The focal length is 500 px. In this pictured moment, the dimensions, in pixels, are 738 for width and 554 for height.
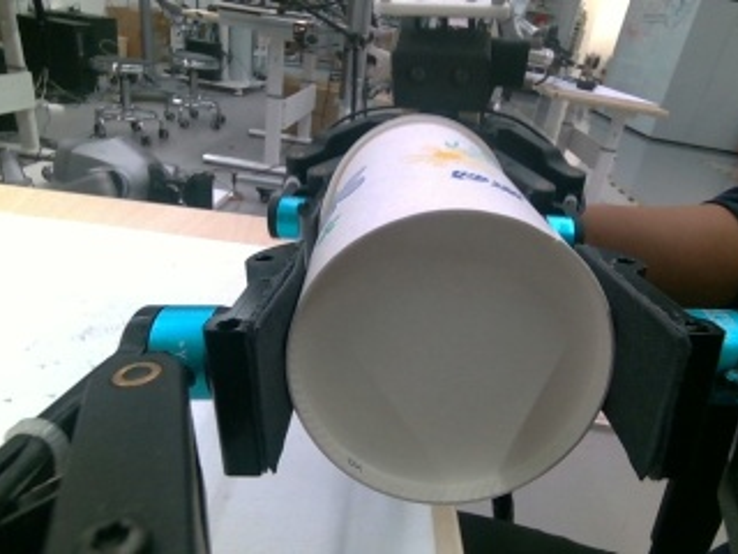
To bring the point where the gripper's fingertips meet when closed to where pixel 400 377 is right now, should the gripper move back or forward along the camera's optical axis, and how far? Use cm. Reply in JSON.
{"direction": "back", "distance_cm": 3.3}

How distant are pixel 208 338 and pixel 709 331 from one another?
0.235ft

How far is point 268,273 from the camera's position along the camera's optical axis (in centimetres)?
9.1

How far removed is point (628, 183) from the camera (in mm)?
3535

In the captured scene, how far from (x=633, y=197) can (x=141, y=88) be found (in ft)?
11.820

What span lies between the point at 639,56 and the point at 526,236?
18.326 ft

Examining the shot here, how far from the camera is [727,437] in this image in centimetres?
7.2

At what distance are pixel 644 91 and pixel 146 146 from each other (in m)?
4.389

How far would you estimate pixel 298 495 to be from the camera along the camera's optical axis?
0.791ft

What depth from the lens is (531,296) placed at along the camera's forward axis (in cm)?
7.5

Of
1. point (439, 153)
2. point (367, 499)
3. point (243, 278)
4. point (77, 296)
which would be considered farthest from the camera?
point (243, 278)

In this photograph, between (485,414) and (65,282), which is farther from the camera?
(65,282)

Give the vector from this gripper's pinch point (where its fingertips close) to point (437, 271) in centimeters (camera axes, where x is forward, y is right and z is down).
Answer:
(-3.8, -0.5, -0.8)

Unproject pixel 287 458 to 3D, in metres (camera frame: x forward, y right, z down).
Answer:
(0.260, -0.042, 0.093)

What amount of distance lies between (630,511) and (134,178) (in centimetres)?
179.7

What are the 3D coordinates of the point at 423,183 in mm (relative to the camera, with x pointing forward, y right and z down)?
(87, 10, -16)

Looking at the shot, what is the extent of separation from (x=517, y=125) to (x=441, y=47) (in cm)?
5.3

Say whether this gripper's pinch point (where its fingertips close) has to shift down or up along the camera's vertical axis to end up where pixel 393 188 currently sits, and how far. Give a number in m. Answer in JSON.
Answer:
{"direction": "up", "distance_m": 0.023}

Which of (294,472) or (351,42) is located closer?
(294,472)

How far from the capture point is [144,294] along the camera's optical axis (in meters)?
0.376

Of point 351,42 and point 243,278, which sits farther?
point 351,42

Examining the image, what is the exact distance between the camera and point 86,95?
357.2 centimetres

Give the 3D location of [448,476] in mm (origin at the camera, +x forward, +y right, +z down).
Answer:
(84, 14, 34)

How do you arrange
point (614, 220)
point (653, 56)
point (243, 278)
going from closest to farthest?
1. point (614, 220)
2. point (243, 278)
3. point (653, 56)

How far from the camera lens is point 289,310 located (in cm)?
8.9

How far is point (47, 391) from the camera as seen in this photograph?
0.281 m

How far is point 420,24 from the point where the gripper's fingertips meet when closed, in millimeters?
145
